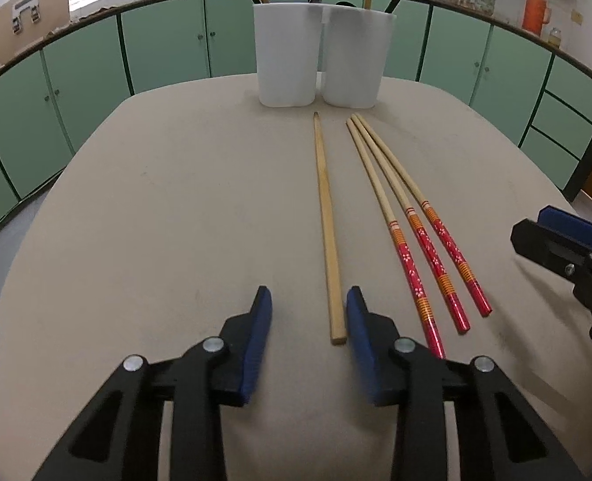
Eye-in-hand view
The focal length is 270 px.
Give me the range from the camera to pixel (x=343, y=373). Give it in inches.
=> 4.2
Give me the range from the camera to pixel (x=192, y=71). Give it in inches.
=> 50.2
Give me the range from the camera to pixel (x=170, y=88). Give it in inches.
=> 14.0
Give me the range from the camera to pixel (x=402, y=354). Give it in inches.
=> 2.9
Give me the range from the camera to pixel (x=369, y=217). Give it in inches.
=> 6.7
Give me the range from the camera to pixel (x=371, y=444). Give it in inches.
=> 3.4
